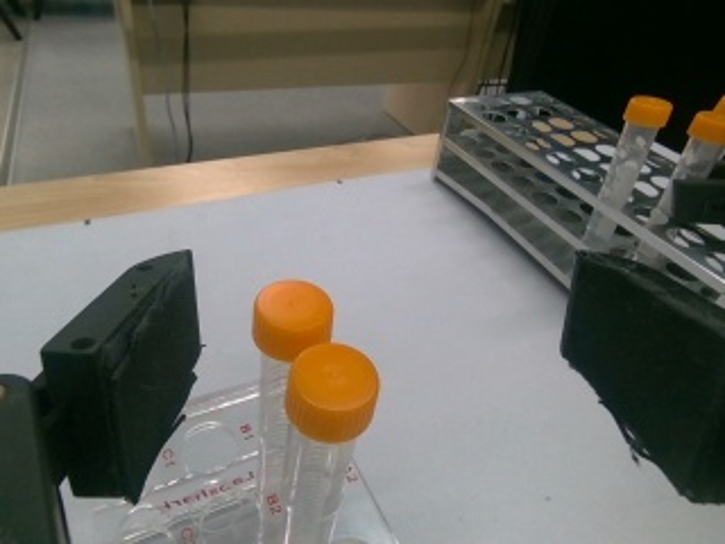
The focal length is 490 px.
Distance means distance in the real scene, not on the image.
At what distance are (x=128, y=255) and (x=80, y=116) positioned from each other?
2.087 metres

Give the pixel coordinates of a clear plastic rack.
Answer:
(225, 454)

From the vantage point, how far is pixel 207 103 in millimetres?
2260

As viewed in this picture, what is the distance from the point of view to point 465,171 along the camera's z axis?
0.412 m

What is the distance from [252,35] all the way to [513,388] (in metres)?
1.412

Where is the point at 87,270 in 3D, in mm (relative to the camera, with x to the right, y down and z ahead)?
(-172, -1, 296)

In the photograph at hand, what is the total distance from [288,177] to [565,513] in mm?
343

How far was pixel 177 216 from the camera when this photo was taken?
35.4 cm

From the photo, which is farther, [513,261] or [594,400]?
[513,261]

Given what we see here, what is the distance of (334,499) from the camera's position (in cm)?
13.0

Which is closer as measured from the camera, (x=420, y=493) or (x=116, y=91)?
(x=420, y=493)

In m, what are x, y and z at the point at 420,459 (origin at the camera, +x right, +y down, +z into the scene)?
(0.027, 0.087, 0.232)

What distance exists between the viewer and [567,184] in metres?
0.319

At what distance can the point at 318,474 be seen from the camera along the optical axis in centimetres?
12.1

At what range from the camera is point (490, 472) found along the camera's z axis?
0.761 ft

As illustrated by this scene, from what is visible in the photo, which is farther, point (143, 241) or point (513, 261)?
point (513, 261)

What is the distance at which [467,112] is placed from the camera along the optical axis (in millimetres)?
387

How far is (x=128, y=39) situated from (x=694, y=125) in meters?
1.423
